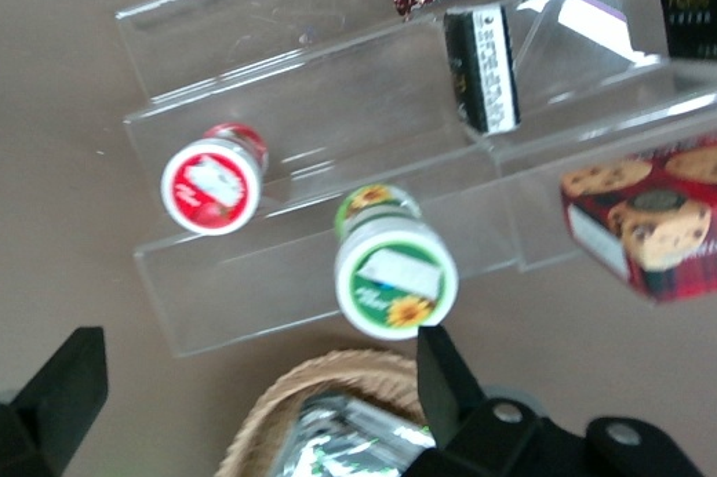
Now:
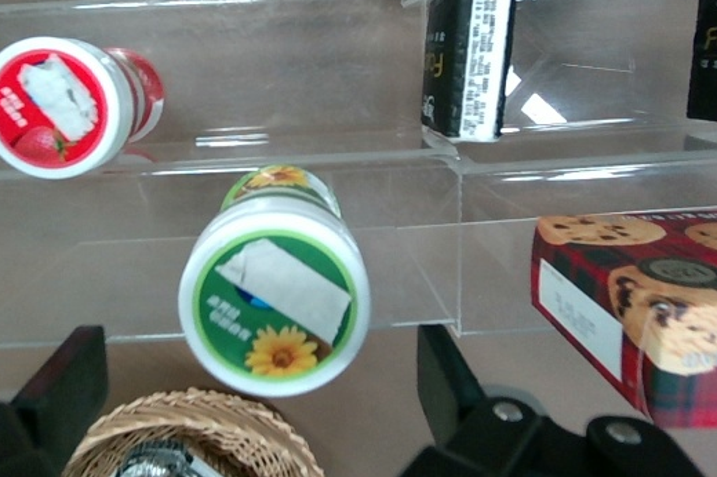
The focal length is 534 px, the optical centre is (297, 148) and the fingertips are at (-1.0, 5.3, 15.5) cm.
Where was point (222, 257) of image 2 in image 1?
[359, 265]
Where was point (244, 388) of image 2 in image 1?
[390, 336]
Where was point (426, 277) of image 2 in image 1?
[491, 234]
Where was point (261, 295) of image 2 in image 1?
[387, 282]
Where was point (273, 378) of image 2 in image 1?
[406, 327]
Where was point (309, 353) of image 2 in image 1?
[424, 307]
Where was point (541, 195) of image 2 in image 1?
[562, 152]
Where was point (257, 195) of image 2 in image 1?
[364, 219]
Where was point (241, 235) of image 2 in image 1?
[366, 250]
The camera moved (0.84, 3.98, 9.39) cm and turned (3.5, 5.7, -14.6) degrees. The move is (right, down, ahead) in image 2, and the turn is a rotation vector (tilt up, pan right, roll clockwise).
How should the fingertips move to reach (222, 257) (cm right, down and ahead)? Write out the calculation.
In image 1: (359, 265)
Lens distortion: small
With the camera's turn undone = (359, 265) rotated by (-3.5, -5.7, 14.6) degrees = (271, 304)
Shift in x = 271 - 222 = 49 px
Pixels from centre = 271 - 297 = -26 px
Depth = (focal length * move right - pixels from centre * move ahead) / shift = (534 * 0.84 - (-26) * 9.39) / 49 = (448.56 - (-244.14)) / 49 = 692.7 / 49 = 14.1 cm
Right of the camera = (x - centre x) * depth / focal length = (222 - 297) * 14.1 / 534 = -2.0 cm
Down from the camera = (y - centre y) * depth / focal length = (257 - 148) * 14.1 / 534 = 2.9 cm
From the fingertips = (right, down, depth) - fingertips = (-2.0, 2.9, 14.1) - (-1.0, 5.3, 15.5) = (-1.0, -2.4, -1.4) cm
If I closed now, would that point be between the fingertips? no
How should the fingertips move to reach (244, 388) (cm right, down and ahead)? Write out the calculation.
In image 1: (390, 336)
Lens distortion: small
With the camera's turn undone = (390, 336) rotated by (-3.5, -5.7, 14.6) degrees = (283, 383)
Shift in x = 283 - 244 = 39 px
Pixels from centre = 283 - 297 = -14 px
Depth = (focal length * move right - pixels from centre * move ahead) / shift = (534 * 0.84 - (-14) * 9.39) / 39 = (448.56 - (-131.46)) / 39 = 580.02 / 39 = 14.9 cm
Right of the camera = (x - centre x) * depth / focal length = (244 - 297) * 14.9 / 534 = -1.5 cm
Down from the camera = (y - centre y) * depth / focal length = (388 - 148) * 14.9 / 534 = 6.7 cm
From the fingertips = (right, down, depth) - fingertips = (-1.5, 6.7, 14.9) - (-1.0, 5.3, 15.5) = (-0.5, 1.4, -0.6) cm
If I closed now, would that point be between the fingertips? maybe
